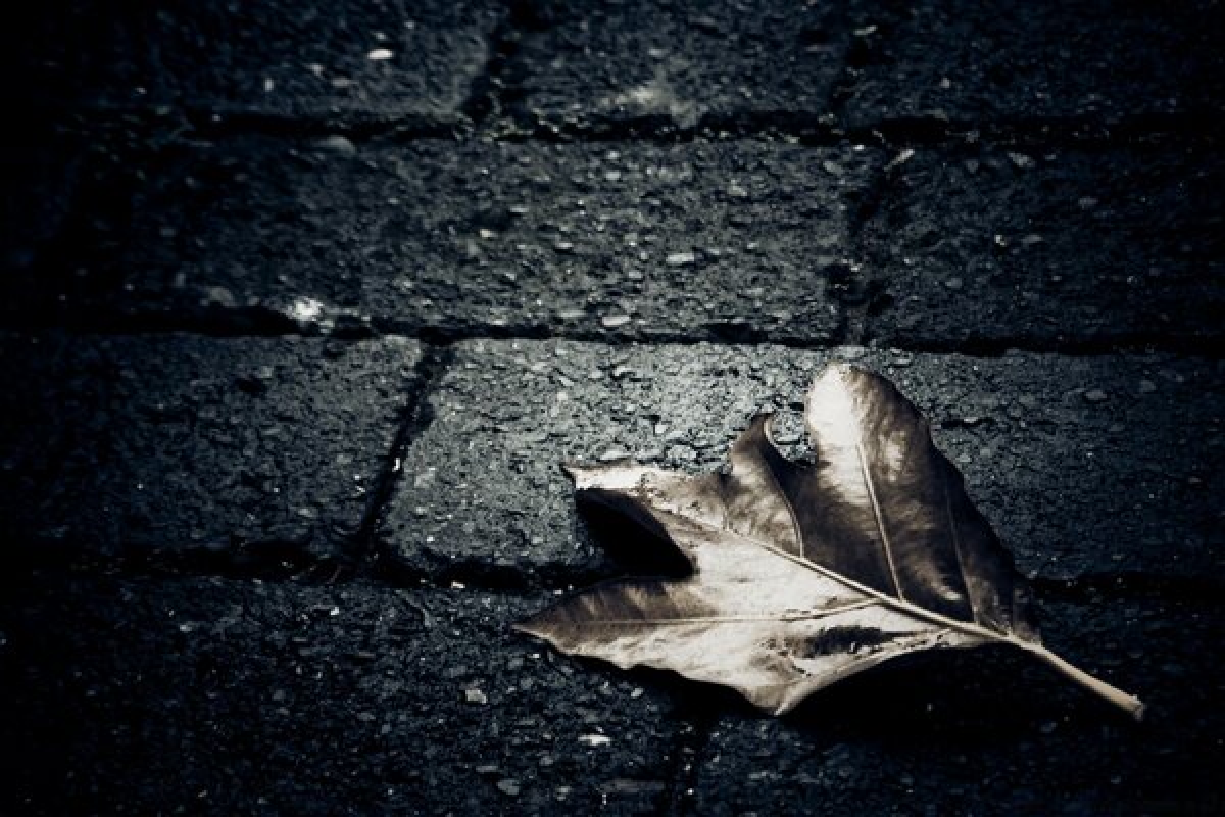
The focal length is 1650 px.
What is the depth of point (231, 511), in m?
0.408
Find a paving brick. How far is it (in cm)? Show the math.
Position in the image: (689, 409)
Edge pixels: (413, 446), (1221, 458)
Size in the image = √((1221 - 413)² + (458 - 446)²) = 808 px
Real size ≈ 19.9 cm
Depth = focal length · real size / size in the image = 1650 · 19.9 / 808 = 40.6 cm
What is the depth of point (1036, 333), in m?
0.425
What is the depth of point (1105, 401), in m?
0.404
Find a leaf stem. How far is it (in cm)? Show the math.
Position in the image: (1085, 679)
Edge pixels: (1009, 640), (1142, 711)
Size in the image = √((1142 - 1009)² + (711 - 640)²) = 151 px
Real size ≈ 3.0 cm
Depth = focal length · real size / size in the image = 1650 · 3.0 / 151 = 32.8 cm
